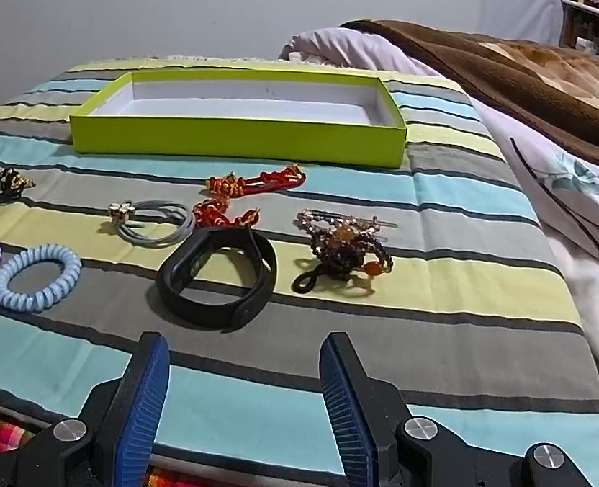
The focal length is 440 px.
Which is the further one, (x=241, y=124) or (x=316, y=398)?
(x=241, y=124)

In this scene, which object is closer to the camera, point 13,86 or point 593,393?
point 593,393

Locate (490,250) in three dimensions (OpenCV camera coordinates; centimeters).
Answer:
(12.3, 0.5, 26.6)

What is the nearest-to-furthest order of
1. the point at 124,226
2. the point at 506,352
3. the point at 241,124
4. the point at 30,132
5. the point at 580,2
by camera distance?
1. the point at 506,352
2. the point at 124,226
3. the point at 241,124
4. the point at 30,132
5. the point at 580,2

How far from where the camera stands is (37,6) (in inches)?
42.68

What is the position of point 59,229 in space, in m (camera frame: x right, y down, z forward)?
(-0.156, -0.009, 0.259)

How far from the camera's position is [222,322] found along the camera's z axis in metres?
0.202

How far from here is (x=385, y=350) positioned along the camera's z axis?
20.0 cm

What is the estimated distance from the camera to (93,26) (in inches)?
47.40

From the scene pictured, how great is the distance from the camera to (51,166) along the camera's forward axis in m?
0.326

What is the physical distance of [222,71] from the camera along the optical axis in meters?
0.452

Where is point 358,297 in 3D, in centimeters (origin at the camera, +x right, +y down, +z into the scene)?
(3.1, 2.8, 22.8)

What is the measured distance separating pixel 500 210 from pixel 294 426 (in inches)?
8.95

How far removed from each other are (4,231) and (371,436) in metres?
0.278

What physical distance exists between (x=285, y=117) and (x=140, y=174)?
6.45 inches

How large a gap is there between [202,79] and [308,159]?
0.191 meters

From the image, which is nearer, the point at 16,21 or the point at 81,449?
the point at 81,449

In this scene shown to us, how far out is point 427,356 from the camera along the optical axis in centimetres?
19.8

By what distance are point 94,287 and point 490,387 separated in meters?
0.205

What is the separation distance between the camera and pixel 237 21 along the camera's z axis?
4.547 feet

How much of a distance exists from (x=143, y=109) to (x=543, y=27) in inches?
93.08

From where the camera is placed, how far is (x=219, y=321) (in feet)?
0.661

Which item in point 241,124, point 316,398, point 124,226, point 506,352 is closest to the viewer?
point 316,398
